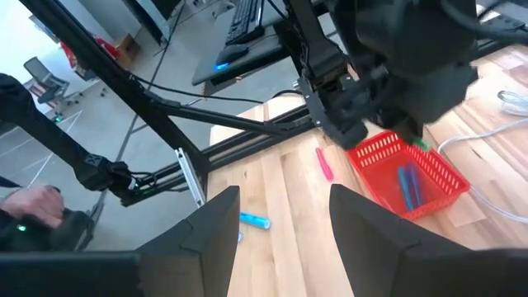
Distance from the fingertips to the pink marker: 45 centimetres.
